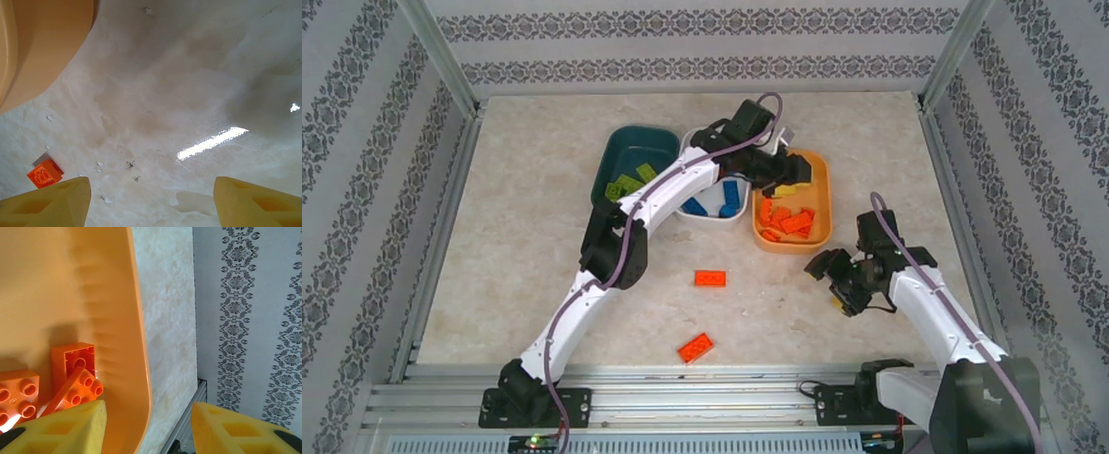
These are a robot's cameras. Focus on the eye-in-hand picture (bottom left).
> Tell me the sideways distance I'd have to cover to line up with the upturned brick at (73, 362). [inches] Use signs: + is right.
-2.5
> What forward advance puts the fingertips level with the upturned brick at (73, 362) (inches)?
2.4
